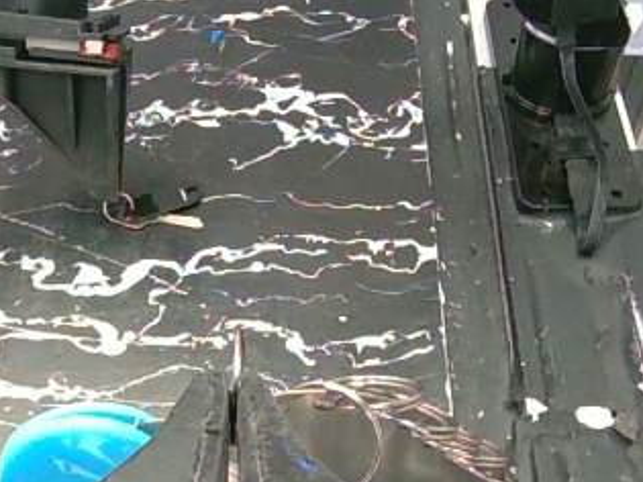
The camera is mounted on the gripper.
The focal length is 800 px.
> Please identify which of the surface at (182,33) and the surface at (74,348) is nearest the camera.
The surface at (74,348).
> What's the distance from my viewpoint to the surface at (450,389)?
41.3 cm.
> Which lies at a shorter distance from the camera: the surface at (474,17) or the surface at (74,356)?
The surface at (74,356).
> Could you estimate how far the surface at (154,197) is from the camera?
49.2 cm.
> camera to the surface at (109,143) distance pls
44.9 cm.
